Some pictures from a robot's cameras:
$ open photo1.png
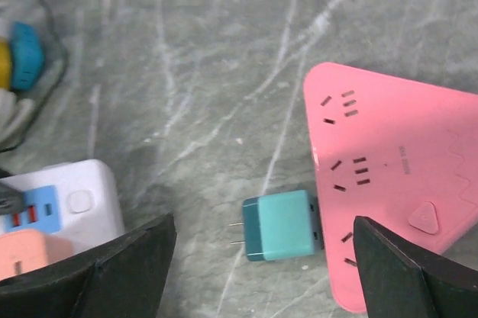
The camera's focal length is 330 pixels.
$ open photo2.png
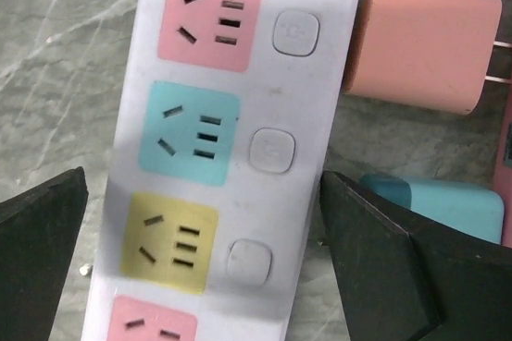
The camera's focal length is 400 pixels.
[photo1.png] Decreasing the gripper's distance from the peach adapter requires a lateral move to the left.
